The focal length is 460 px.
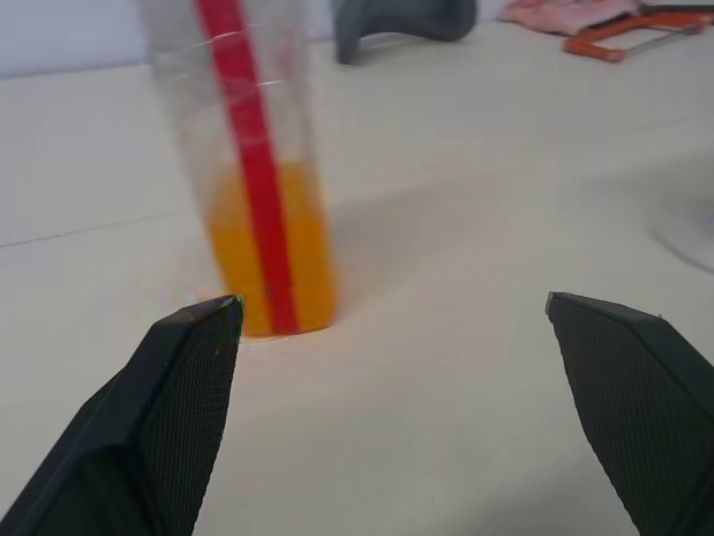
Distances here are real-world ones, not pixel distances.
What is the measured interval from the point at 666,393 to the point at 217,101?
0.13m

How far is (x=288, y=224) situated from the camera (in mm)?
163

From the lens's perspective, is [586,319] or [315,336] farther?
[315,336]

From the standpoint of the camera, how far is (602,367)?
81 mm

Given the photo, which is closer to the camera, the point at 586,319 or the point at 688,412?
the point at 688,412

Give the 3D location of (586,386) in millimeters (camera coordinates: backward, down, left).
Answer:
(-87, 23, -44)

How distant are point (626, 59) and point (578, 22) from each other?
100 millimetres

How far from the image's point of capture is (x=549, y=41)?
531 millimetres

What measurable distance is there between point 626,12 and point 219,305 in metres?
0.67

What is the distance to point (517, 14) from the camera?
0.60 m

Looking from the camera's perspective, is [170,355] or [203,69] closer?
[170,355]

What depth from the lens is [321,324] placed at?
0.631 ft

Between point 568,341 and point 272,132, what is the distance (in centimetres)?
10.4

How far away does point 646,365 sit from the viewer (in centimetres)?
7.0

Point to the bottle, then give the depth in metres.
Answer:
(255, 175), 0.150 metres

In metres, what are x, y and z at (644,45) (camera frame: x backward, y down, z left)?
(-0.491, -0.244, -0.314)

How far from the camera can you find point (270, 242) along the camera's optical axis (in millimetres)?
164

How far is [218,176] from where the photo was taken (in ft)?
0.49
